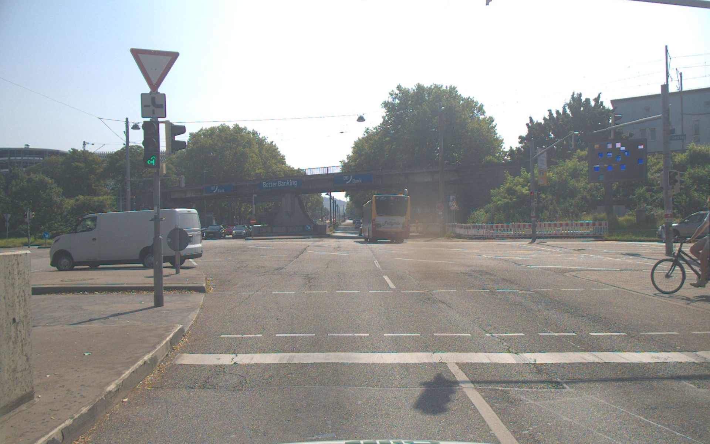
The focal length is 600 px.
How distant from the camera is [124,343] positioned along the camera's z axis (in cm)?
663

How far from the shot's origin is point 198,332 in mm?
8187

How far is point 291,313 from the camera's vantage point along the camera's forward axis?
10005mm

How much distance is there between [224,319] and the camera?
9253 mm

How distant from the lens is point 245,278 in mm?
16302

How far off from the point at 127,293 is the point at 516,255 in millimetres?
15912

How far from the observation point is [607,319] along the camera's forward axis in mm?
9207

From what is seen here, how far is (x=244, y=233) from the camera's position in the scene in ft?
226

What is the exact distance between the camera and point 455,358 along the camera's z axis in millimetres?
6577

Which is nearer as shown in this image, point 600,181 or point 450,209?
point 600,181

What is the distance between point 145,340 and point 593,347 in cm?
528

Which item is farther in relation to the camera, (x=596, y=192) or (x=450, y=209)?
(x=450, y=209)

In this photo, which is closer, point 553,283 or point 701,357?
point 701,357

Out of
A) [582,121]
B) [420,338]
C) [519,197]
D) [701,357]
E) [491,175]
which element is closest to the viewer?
[701,357]

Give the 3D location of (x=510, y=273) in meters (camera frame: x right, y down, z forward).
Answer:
(4.24, 1.48, 16.93)

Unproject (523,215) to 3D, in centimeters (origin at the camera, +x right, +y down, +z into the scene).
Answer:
(1261, -23, 4645)

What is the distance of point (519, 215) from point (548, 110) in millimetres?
33920

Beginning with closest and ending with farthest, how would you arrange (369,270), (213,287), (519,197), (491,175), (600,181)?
(213,287)
(369,270)
(600,181)
(519,197)
(491,175)

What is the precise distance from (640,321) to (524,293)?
11.6 feet

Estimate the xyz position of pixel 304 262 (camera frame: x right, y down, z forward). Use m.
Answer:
(-2.08, 1.54, 21.86)

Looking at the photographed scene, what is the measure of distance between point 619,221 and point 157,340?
129 feet

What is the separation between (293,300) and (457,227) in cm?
4000

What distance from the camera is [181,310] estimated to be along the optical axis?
10.3 meters
